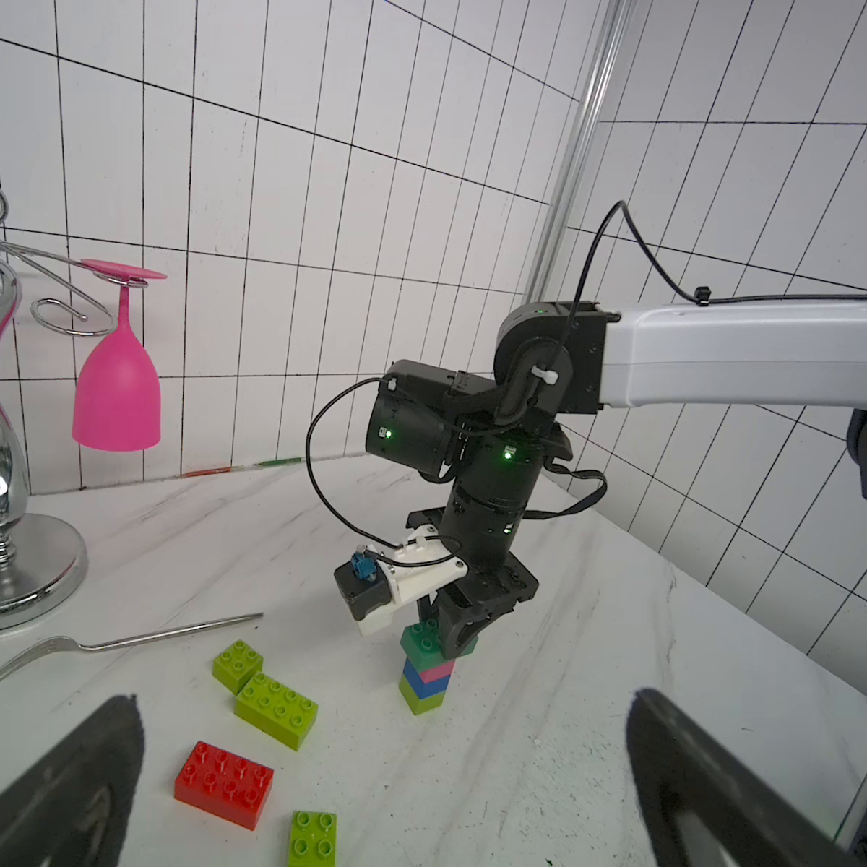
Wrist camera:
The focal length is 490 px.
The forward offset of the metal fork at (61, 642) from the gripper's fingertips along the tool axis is 243 millimeters.
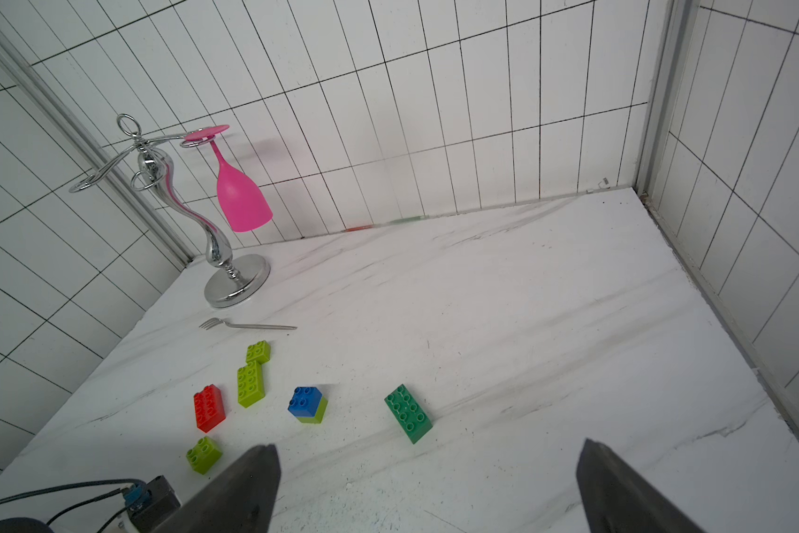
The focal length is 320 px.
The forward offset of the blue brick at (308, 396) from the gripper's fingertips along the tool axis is 257 millimeters.
